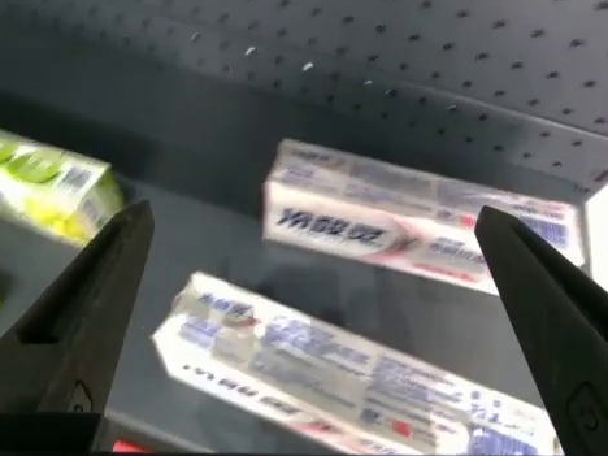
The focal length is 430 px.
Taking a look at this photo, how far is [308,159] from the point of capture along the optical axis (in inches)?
10.06

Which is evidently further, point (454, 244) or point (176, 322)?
point (454, 244)

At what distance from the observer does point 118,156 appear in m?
0.32

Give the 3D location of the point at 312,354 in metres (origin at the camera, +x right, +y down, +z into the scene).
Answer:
(0.004, 0.060, 0.201)

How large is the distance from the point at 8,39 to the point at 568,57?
0.45 meters

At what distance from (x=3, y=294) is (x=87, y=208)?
81mm

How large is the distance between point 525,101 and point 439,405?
0.22 meters

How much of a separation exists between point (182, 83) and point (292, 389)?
0.912 feet

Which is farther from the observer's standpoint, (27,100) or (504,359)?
(27,100)

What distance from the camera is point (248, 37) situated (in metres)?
0.32

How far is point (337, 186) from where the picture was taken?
0.811ft

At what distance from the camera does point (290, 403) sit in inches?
7.76

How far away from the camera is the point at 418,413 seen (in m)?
0.19

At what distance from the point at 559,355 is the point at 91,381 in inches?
3.59

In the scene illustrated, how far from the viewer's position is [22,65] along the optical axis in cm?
36.3

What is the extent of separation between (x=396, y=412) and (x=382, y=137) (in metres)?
0.22

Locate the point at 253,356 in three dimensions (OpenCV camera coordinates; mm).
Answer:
(-24, 60, 196)

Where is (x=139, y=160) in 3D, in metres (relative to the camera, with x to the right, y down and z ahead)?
(-0.126, -0.052, 0.320)

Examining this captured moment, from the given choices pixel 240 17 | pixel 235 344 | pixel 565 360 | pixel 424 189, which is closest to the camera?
pixel 565 360

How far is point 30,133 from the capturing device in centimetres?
32.6

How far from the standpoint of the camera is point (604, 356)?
74mm

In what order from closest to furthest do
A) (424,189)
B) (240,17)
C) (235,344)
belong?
(235,344) → (424,189) → (240,17)

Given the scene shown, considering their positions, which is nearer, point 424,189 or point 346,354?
point 346,354
